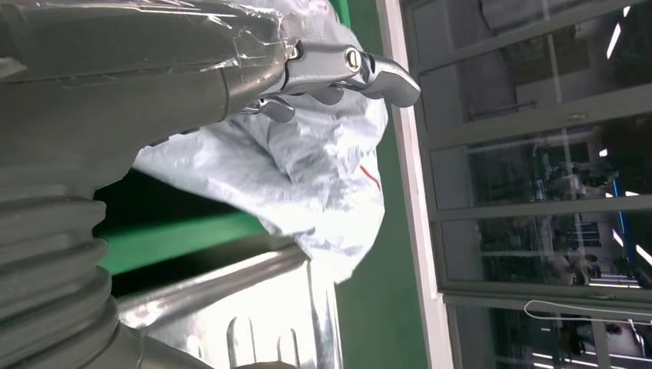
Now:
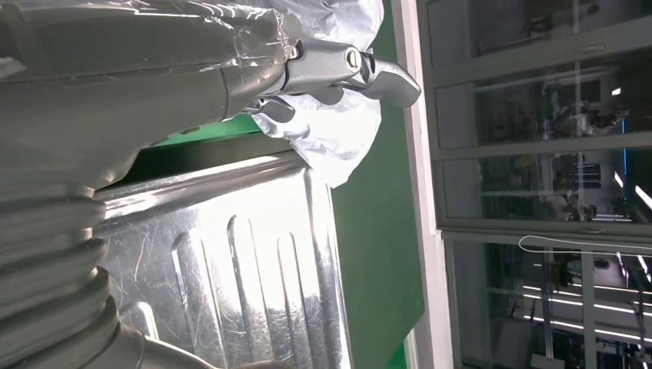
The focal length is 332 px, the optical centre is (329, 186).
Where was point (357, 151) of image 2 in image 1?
[361, 245]
